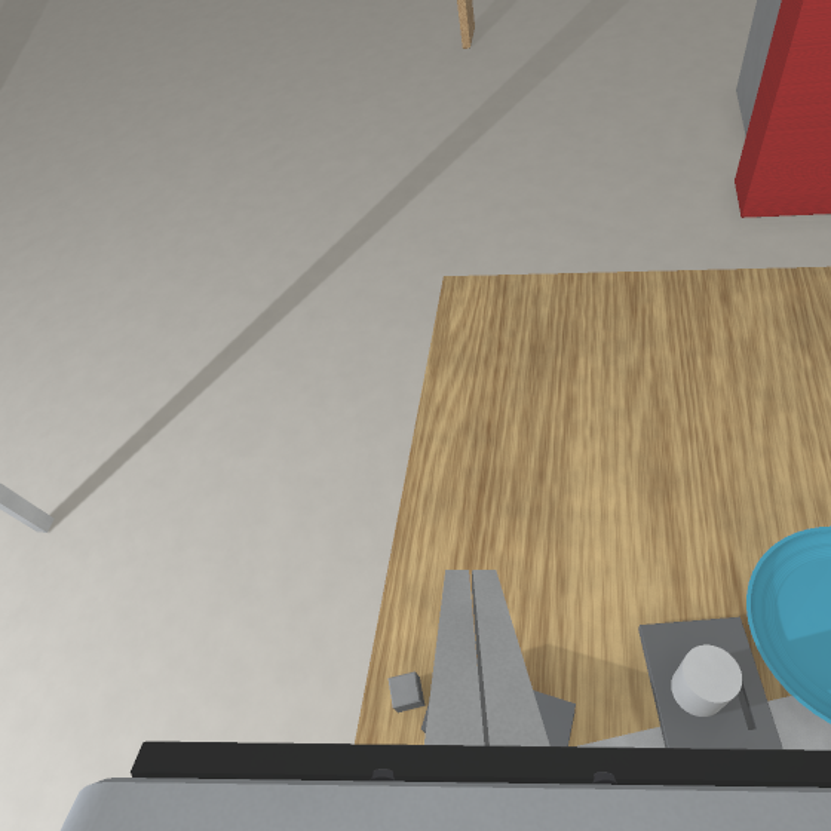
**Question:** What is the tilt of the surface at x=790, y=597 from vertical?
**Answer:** 90°

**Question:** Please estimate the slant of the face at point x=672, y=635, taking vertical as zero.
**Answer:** 90°

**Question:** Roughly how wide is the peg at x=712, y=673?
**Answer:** 4.3cm

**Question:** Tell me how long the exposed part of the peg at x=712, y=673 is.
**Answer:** 6.2cm

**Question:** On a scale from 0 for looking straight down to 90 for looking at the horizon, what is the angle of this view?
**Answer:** 36°

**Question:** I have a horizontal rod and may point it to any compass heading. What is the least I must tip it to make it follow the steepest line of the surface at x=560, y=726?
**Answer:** 0°

